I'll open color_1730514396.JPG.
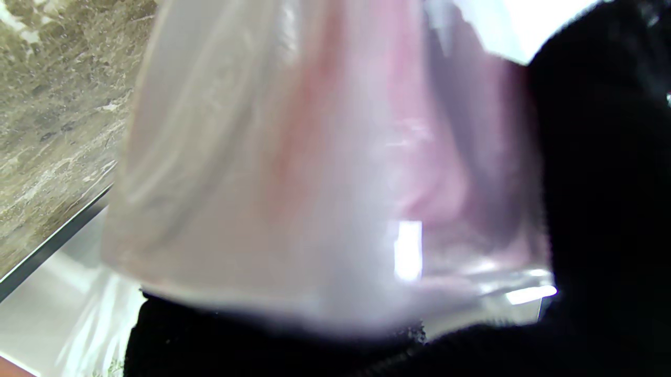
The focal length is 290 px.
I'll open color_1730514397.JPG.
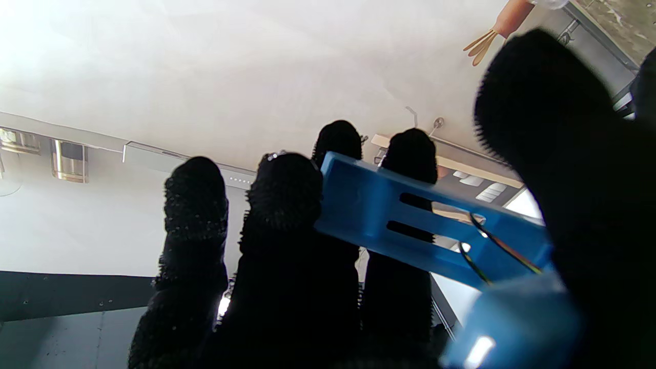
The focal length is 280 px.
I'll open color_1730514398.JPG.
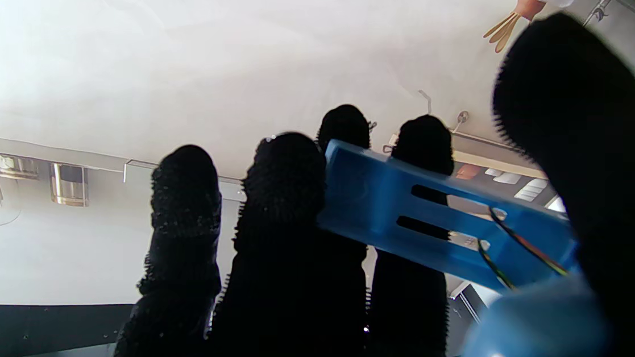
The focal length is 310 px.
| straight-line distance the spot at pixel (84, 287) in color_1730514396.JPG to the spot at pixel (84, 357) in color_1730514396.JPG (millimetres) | 105 |
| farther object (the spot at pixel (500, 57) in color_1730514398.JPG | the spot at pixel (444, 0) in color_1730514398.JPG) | spot at pixel (500, 57) in color_1730514398.JPG |
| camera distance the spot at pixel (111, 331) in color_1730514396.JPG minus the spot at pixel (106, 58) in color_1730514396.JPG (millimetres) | 241 |
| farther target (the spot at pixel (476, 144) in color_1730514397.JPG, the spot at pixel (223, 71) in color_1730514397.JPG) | spot at pixel (476, 144) in color_1730514397.JPG |
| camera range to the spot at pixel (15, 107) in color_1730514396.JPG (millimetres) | 182 |
